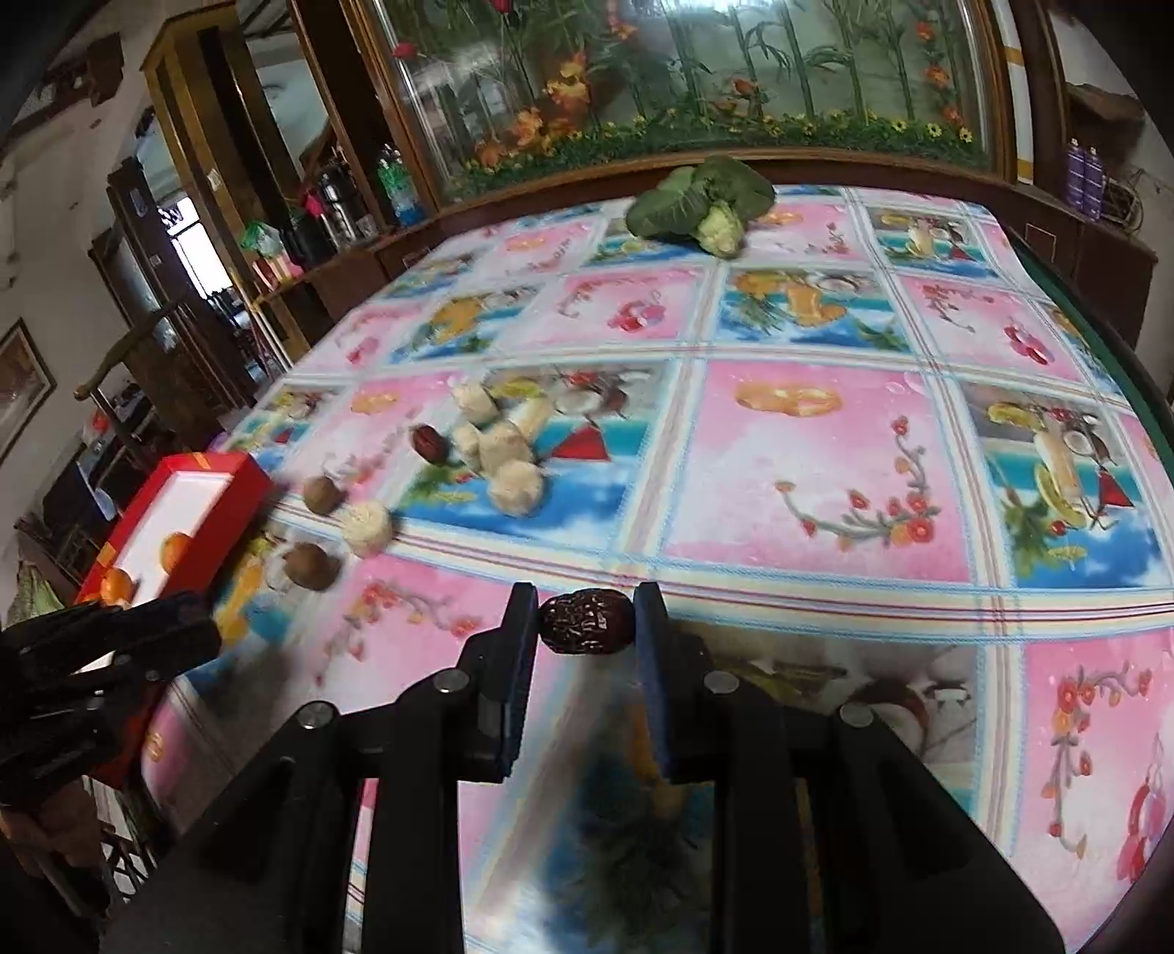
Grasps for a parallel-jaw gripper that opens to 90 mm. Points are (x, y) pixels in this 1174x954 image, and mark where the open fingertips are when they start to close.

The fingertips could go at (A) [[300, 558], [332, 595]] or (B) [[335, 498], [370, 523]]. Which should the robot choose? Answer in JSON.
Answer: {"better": "A", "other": "misses"}

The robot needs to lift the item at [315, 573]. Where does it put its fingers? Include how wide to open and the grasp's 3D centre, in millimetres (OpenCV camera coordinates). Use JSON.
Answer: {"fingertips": [[295, 613], [337, 537]], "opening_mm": 48, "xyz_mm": [-138, 47, 203]}

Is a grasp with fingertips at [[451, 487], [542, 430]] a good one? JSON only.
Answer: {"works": true}

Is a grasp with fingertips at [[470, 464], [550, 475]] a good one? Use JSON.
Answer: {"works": false, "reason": "finger_hits_object"}

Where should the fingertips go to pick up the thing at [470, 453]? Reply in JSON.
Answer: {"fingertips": [[470, 489], [547, 440]]}

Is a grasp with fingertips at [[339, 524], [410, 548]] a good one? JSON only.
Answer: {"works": true}

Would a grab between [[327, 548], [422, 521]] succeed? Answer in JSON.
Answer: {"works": false, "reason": "blocked"}

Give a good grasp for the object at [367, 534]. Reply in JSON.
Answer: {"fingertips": [[349, 592], [387, 484]]}

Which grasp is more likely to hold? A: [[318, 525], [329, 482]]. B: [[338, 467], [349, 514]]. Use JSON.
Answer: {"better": "A", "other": "slips"}

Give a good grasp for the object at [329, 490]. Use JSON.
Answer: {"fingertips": [[310, 525], [335, 480]]}

